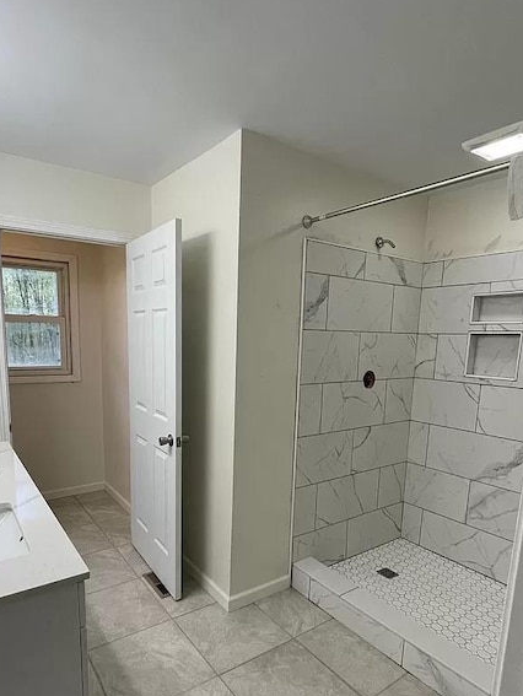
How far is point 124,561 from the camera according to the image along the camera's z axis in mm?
2564

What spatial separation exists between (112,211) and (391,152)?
158 cm

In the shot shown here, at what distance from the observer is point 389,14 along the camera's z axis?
1.41m

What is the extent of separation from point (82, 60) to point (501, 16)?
4.27 ft

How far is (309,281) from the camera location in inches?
93.6

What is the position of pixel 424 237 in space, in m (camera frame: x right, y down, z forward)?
(1.04, -0.68, 3.01)

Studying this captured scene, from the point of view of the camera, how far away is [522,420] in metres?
2.48

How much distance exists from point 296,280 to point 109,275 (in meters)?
1.99

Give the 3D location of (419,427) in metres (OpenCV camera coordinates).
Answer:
(1.07, 0.57, 2.95)

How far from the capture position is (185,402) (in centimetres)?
252

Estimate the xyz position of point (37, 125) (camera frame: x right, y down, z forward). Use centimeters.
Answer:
(-102, -98, 203)

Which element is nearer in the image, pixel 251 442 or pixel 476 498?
pixel 251 442

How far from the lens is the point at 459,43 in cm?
153

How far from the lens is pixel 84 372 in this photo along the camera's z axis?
12.3 ft

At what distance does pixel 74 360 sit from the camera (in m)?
3.72

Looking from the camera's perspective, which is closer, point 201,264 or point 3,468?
point 3,468

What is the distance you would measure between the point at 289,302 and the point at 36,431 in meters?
2.58

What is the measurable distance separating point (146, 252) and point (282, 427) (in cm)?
122

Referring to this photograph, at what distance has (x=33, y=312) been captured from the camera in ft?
11.8

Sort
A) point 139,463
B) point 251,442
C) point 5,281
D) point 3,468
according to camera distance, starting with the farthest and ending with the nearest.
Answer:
point 5,281 > point 139,463 > point 251,442 > point 3,468

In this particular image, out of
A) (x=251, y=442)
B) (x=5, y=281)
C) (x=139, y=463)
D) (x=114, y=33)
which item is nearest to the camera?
(x=114, y=33)

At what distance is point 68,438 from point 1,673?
3.02 metres
